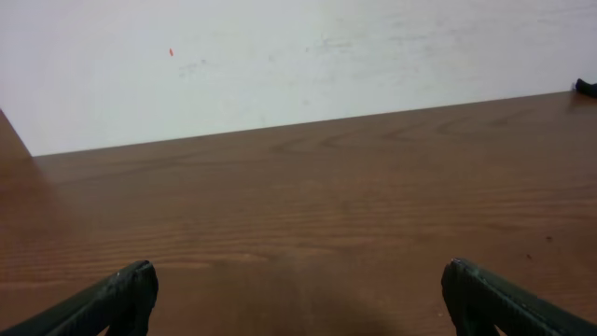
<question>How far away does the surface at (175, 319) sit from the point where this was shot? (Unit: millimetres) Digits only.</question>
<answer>273</answer>
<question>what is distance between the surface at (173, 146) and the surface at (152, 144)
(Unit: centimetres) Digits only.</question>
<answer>5.6</answer>
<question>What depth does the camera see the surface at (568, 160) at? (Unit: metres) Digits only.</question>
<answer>0.412</answer>
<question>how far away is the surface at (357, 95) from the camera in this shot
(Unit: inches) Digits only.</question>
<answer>23.5</answer>
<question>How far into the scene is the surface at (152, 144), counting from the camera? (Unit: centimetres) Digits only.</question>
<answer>61.9</answer>
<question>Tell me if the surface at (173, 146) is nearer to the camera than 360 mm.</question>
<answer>Nope.</answer>
